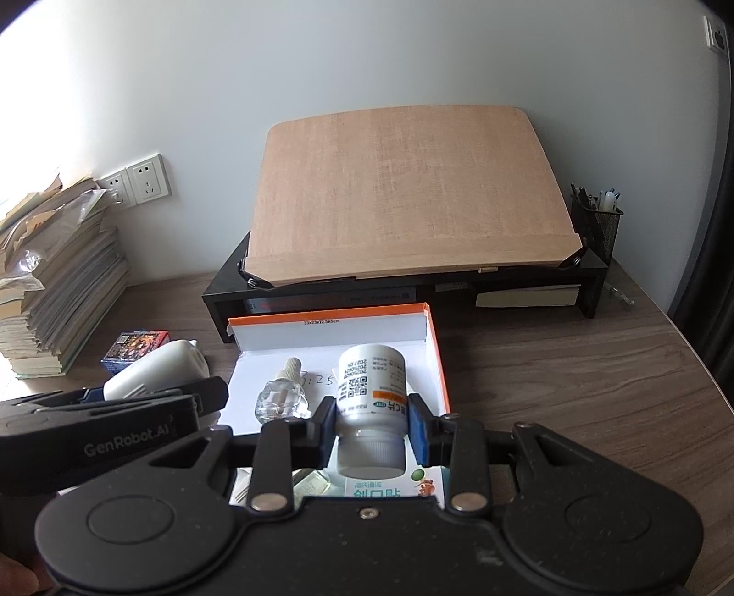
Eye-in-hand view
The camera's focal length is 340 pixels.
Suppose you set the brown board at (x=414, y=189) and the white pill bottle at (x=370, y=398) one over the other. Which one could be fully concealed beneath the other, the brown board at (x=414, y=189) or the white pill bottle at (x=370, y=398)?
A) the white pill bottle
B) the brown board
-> A
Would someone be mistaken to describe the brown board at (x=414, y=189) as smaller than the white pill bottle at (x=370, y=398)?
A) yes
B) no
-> A
